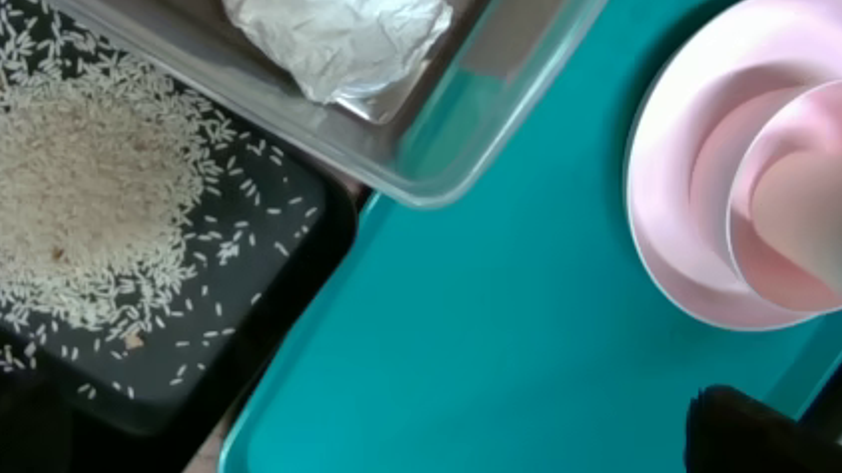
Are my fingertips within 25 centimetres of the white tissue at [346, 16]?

Yes.

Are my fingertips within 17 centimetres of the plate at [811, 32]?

No.

